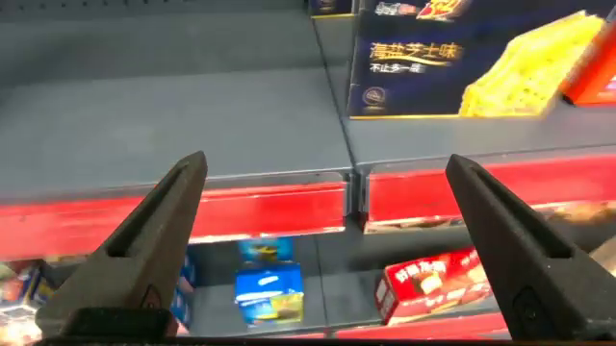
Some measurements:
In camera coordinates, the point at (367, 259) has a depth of 22.9 inches.
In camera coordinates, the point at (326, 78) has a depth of 11.6 inches.
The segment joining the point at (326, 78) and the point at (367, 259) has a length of 15.4 inches.
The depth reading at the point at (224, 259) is 23.0 inches.
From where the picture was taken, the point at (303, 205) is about 8.8 inches away.
